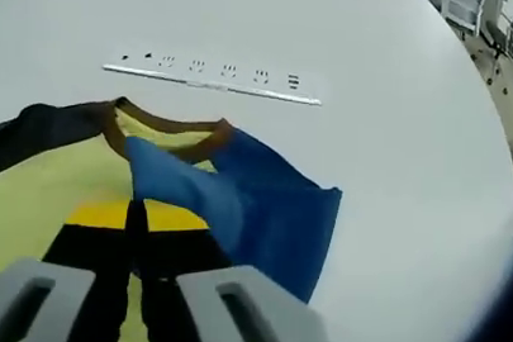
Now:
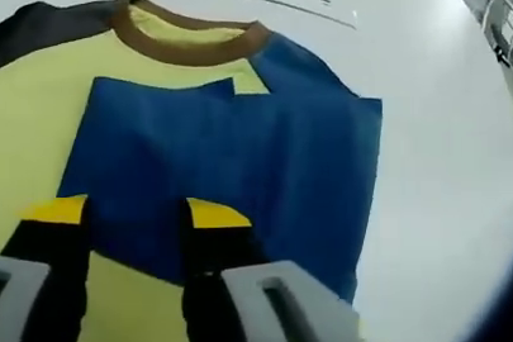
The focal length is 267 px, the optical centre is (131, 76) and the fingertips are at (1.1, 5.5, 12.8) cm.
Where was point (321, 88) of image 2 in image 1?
[277, 180]
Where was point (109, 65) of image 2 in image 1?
[100, 166]
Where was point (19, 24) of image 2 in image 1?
[24, 125]
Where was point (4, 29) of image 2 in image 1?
[11, 130]
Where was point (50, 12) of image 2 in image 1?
[49, 113]
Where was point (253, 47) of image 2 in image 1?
[218, 148]
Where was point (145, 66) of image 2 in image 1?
[128, 169]
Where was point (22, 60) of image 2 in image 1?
[30, 160]
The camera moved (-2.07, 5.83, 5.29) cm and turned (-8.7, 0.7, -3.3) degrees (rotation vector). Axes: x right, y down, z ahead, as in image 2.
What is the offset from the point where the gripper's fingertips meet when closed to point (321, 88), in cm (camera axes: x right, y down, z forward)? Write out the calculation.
Match in image 1: (277, 180)
Lens distortion: too large to triangulate
Estimated depth ≈ 16.3 cm
Right of the camera ≈ 14.2 cm
Down from the camera ≈ 0.9 cm
From the fingertips = (right, down, depth) − fingertips = (14.2, 0.9, 16.3) − (1.1, 5.5, 12.8) = (13.1, -4.6, 3.5) cm
Between the fingers? no
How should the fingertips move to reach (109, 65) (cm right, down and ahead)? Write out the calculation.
Match in image 1: (100, 166)
Lens distortion: too large to triangulate
Estimated depth ≈ 20.6 cm
Right of the camera = (x − centre x) × depth / focal length = (109 − 131) × 20.6 / 267 = -1.7 cm
Down from the camera = (y − centre y) × depth / focal length = (65 − 76) × 20.6 / 267 = -0.8 cm
From the fingertips = (right, down, depth) − fingertips = (-1.7, -0.8, 20.6) − (1.1, 5.5, 12.8) = (-2.8, -6.3, 7.8) cm
Between the fingers? no
